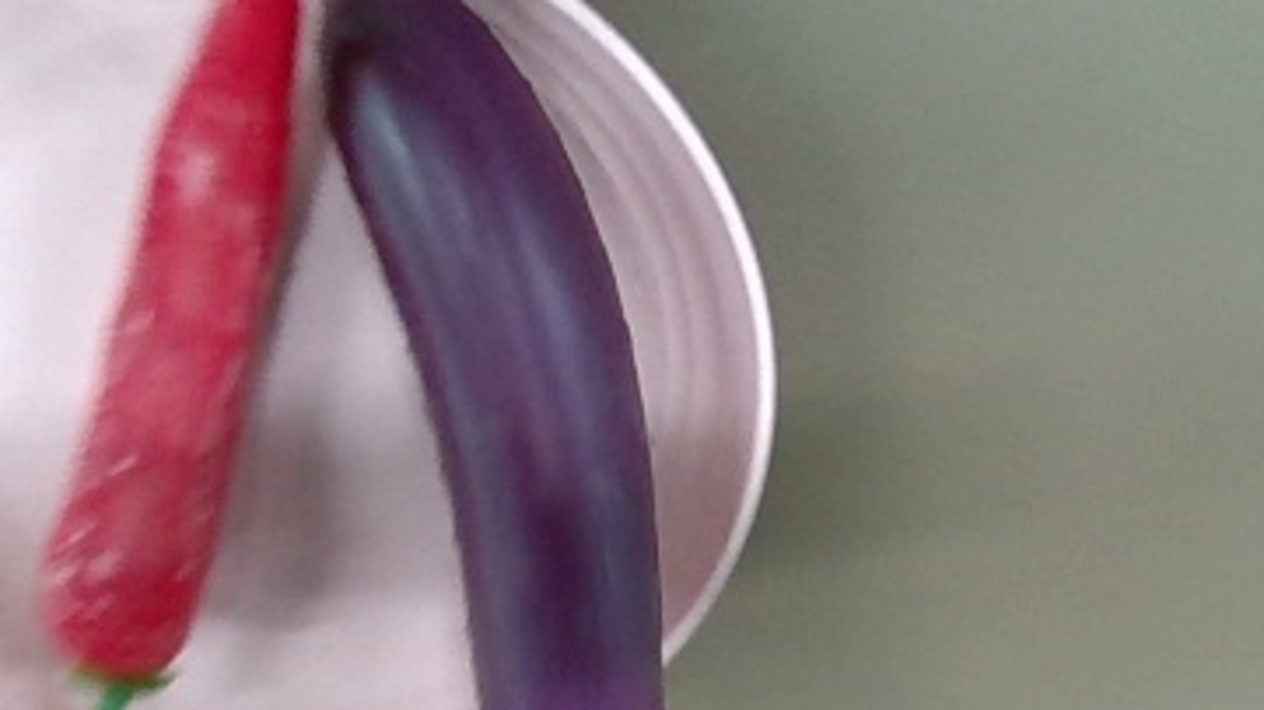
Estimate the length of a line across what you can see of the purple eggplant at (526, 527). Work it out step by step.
Real span ≈ 3.7 cm
Opposite edges: (456, 543), (651, 499)
Span in pixels = √((651 − 456)² + (543 − 499)²) = 200 px
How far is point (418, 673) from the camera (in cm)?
31.7
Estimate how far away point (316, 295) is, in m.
0.28
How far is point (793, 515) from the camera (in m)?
0.33
